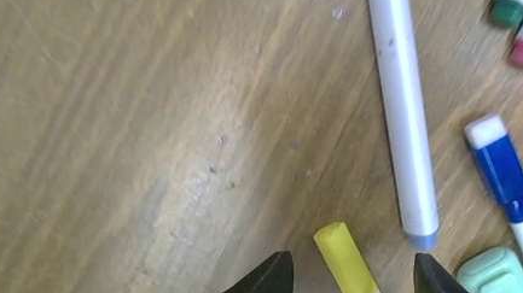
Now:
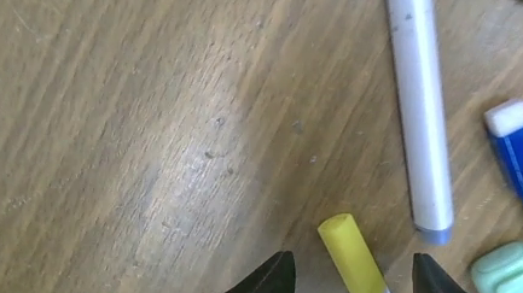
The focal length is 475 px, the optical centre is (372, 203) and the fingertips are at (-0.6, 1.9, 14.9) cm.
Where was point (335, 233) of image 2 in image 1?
[329, 240]
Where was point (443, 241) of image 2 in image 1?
[430, 246]
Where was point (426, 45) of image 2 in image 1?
[408, 67]
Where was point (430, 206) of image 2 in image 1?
[416, 213]
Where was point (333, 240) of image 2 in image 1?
[328, 247]
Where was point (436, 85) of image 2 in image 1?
[418, 102]
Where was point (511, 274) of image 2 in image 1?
[494, 275]
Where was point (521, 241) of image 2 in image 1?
[503, 246]
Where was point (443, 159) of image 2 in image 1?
[427, 170]
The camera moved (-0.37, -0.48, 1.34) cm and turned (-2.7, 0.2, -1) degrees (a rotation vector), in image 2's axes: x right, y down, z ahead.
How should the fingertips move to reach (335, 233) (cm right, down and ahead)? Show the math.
In image 1: (329, 240)
Lens distortion: small
Without the rotation = (329, 240) rotated by (2.7, -0.2, 1) degrees = (327, 217)
Shift in y = 217 - 233 = -16 px
Pixels from centre = 217 - 203 = 14 px
Depth = (focal length * move down - pixels from centre * move ahead) / shift = (475 * (-0.48) - 14 * 1.34) / (-16) = (-228 - 18.76) / (-16) = -246.76 / (-16) = 15.4 cm
Right of the camera = (x - centre x) * depth / focal length = (335 - 372) * 15.4 / 475 = -1.2 cm
Down from the camera = (y - centre y) * depth / focal length = (233 - 203) * 15.4 / 475 = 1.0 cm
Offset = (right, down, depth) - fingertips = (-1.2, 1.0, 15.4) - (-0.6, 1.9, 14.9) = (-0.6, -0.9, 0.5) cm
Is that point where the fingertips would close? maybe
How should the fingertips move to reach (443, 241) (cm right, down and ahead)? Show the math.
In image 1: (430, 246)
Lens distortion: small
Without the rotation = (430, 246) rotated by (2.7, -0.2, 1) degrees = (428, 224)
Shift in y = 224 - 241 = -17 px
Pixels from centre = 224 - 203 = 21 px
Depth = (focal length * move down - pixels from centre * move ahead) / shift = (475 * (-0.48) - 21 * 1.34) / (-17) = (-228 - 28.14) / (-17) = -256.14 / (-17) = 15.1 cm
Right of the camera = (x - centre x) * depth / focal length = (443 - 372) * 15.1 / 475 = 2.3 cm
Down from the camera = (y - centre y) * depth / focal length = (241 - 203) * 15.1 / 475 = 1.2 cm
Offset = (right, down, depth) - fingertips = (2.3, 1.2, 15.1) - (-0.6, 1.9, 14.9) = (2.9, -0.7, 0.2) cm
Is that point where the fingertips would close? maybe
